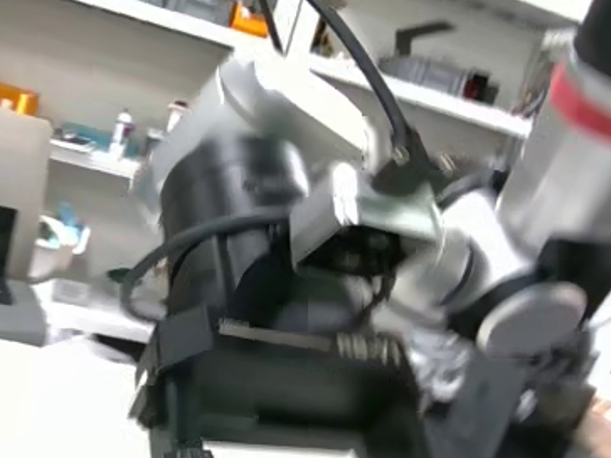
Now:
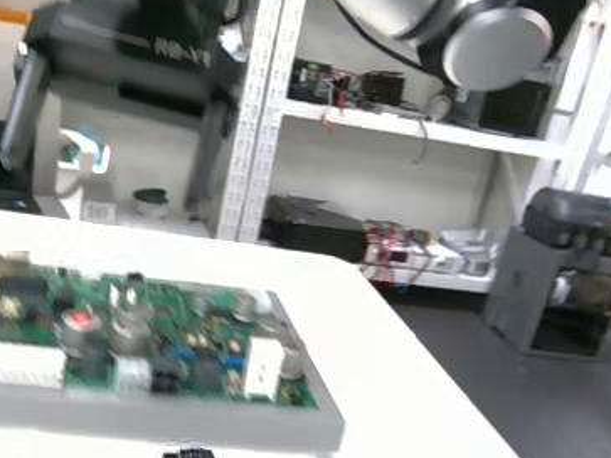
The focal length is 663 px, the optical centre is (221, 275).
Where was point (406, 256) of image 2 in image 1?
hidden
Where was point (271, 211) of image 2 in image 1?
hidden
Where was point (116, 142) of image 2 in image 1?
[97, 220]
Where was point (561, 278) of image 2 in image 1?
[525, 395]
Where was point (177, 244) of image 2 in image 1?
hidden
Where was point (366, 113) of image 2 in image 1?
hidden
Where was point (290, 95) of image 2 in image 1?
hidden
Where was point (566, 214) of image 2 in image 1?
hidden
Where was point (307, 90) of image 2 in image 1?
hidden
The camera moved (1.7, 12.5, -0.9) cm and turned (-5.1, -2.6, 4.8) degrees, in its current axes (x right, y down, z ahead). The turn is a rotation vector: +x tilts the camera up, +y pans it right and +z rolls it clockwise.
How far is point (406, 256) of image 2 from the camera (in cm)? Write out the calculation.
Same point in image 1: hidden, so can't triangulate
Depth by eye ~ 279.9 cm
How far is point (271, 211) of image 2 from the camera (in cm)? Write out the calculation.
Same point in image 1: hidden, so can't triangulate
Depth by eye ~ 285.4 cm
